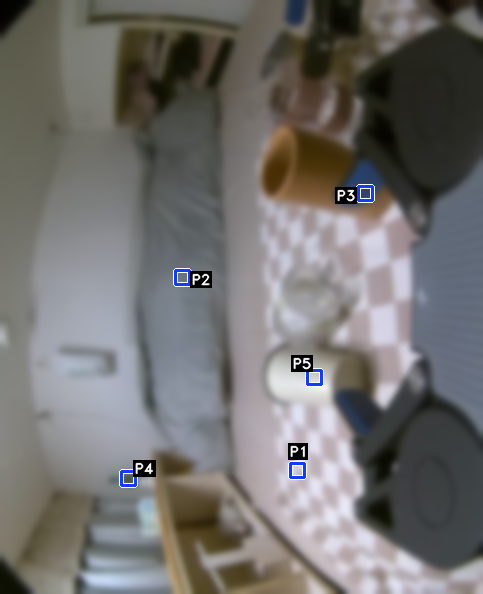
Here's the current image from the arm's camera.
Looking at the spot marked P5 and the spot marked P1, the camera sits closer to the spot marked P5.
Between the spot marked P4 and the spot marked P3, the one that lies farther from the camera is the spot marked P4.
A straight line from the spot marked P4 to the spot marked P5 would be 54.3 inches long.
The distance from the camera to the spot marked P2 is 42.5 inches.
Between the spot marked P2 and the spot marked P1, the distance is 34.3 inches.
